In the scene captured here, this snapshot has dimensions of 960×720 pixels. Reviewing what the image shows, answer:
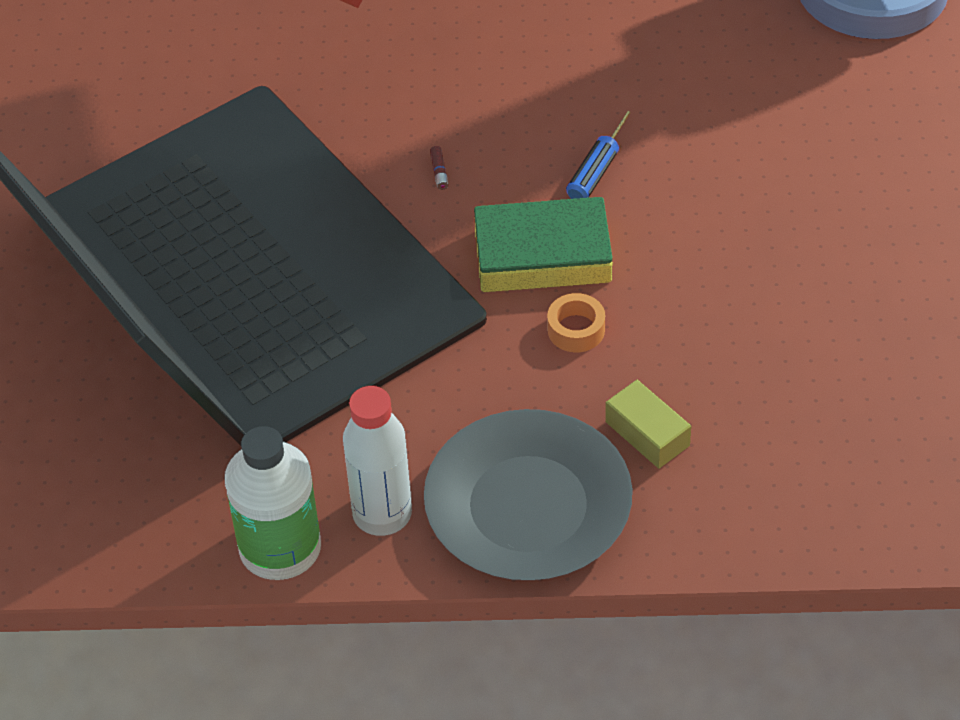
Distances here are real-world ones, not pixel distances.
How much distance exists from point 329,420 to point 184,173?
0.296 m

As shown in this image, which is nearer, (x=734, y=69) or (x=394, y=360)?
(x=394, y=360)

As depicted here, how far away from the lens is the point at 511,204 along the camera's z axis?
1.939 meters

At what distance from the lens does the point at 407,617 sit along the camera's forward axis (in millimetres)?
1748

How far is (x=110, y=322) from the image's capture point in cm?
191.2

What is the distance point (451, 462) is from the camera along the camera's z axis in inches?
70.61

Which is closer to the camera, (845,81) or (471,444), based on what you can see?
(471,444)

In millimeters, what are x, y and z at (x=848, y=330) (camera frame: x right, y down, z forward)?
(303, -24, 1883)

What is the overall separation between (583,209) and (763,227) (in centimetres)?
15.7

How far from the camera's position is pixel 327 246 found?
6.368 feet

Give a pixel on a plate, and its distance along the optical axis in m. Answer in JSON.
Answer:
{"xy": [528, 494], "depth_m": 1.785}

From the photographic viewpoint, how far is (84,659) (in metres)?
2.425

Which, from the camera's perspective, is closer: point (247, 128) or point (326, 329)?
point (326, 329)

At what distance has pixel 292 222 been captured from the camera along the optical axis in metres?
1.959

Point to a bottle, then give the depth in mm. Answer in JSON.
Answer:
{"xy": [376, 464], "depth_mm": 1697}

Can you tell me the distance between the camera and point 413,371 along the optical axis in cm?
187.0

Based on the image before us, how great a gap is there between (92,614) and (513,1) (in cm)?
73.7

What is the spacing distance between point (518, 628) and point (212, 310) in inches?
26.69

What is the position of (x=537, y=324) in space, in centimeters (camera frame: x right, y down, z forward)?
(4.8, -2.9, 189.7)
